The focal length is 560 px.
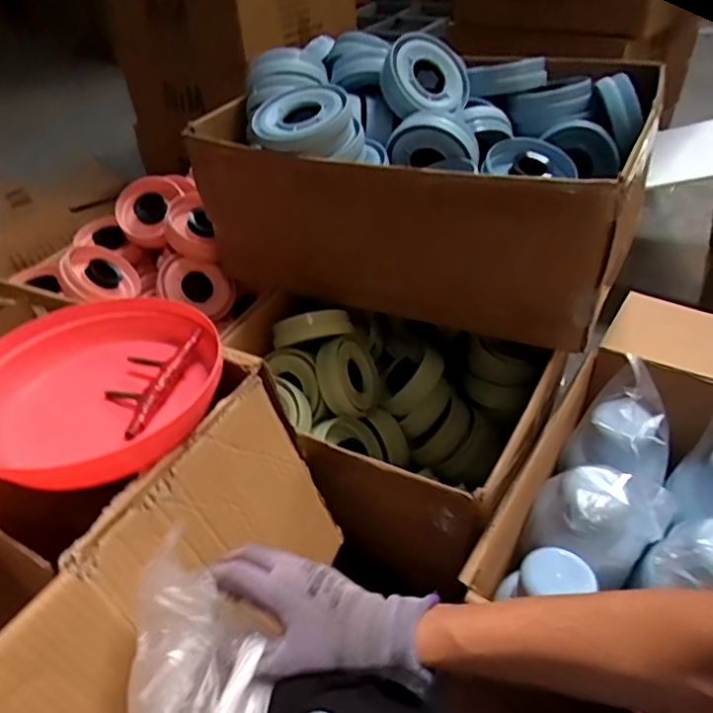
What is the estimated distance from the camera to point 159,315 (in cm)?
58.5

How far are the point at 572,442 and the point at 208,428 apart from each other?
20.41 inches

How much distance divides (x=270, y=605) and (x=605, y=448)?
0.518m

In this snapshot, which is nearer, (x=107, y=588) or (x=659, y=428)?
(x=107, y=588)

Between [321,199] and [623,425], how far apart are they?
1.653ft

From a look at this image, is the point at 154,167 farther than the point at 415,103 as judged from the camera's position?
Yes

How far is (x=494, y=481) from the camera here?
25.03 inches

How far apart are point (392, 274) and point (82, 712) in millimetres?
611

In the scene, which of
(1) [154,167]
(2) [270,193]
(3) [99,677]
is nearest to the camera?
(3) [99,677]

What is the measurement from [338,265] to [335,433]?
26.1cm

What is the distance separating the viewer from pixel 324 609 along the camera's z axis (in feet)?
1.255

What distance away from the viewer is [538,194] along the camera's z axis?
622mm

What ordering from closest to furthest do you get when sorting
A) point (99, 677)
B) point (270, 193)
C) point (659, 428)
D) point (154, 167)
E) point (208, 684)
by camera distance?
point (208, 684), point (99, 677), point (659, 428), point (270, 193), point (154, 167)

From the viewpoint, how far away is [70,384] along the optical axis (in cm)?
54.3

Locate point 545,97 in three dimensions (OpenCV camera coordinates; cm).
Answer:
(29.4, -40.3, 87.0)

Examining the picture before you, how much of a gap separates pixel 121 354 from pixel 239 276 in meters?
0.462

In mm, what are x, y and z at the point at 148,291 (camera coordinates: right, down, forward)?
(-396, -123, 1067)

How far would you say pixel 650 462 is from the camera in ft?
2.335

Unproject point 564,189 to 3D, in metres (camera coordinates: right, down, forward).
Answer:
(0.230, -0.185, 0.619)

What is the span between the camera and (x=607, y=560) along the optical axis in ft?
2.160

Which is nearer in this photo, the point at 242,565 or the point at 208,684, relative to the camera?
the point at 208,684

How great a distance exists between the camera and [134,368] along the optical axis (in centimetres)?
56.3

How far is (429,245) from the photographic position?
76.0 cm
